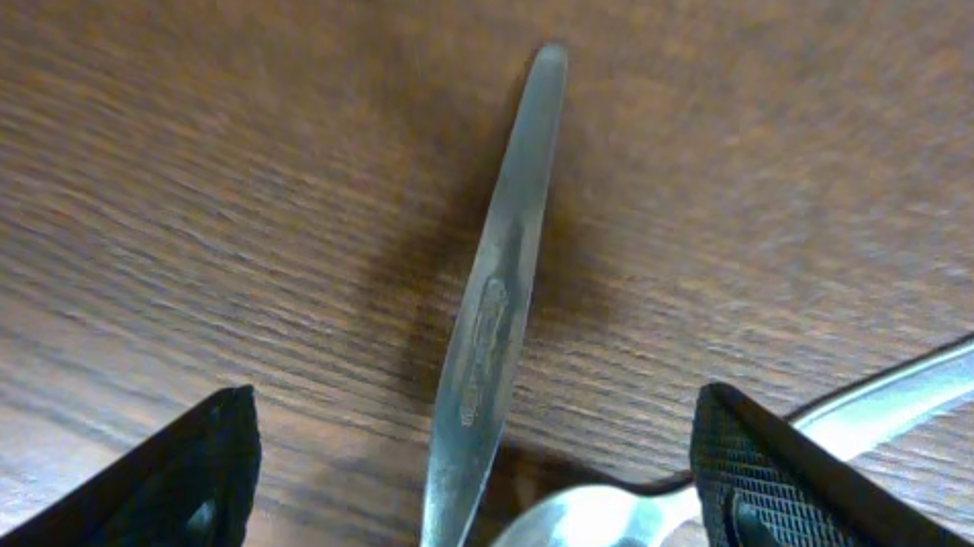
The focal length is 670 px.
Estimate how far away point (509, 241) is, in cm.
11.5
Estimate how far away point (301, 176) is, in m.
0.12
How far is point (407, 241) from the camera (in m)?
0.12
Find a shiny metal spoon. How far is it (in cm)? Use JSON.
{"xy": [589, 521], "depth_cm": 11.4}
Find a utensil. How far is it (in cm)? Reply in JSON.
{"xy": [474, 388], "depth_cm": 11.6}
